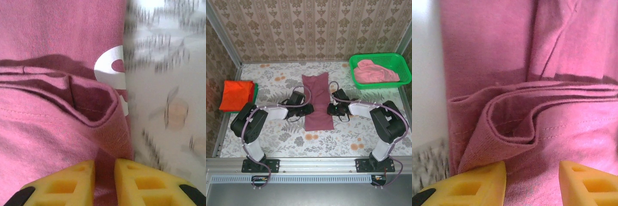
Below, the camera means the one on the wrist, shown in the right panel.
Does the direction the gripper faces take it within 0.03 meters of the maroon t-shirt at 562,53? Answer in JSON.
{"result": false}
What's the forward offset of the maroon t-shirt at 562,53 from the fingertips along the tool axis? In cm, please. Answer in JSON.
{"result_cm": 4}
